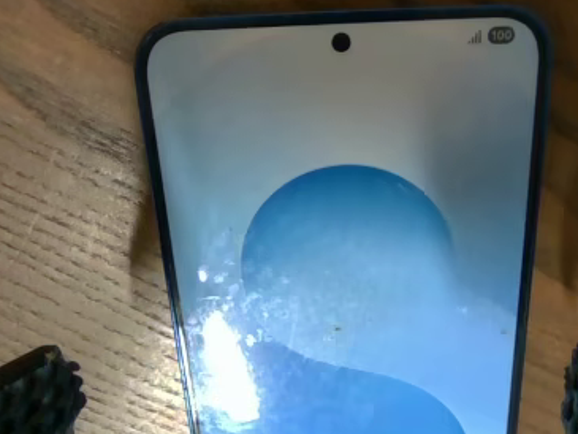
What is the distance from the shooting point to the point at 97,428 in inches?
5.19

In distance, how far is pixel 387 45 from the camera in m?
0.093

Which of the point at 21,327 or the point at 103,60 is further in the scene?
the point at 21,327

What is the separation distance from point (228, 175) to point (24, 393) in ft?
0.166

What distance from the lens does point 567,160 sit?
0.336 feet

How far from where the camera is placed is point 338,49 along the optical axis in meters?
0.094

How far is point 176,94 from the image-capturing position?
0.097 metres

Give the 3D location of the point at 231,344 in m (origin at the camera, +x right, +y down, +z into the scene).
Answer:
(-0.012, 0.028, 0.115)

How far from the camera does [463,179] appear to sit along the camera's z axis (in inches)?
3.93

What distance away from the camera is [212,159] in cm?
10.1

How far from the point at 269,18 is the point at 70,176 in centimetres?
5.3

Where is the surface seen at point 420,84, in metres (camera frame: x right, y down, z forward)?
(0.025, -0.025, 0.095)

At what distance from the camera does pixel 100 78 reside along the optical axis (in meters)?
0.103

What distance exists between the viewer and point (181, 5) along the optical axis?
0.097 metres

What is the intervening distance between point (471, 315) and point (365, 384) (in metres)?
0.028

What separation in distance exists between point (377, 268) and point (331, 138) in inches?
1.14

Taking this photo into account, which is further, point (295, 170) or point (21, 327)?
point (21, 327)

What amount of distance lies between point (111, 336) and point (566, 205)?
0.106 metres

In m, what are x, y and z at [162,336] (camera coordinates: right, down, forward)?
(-0.029, 0.028, 0.122)
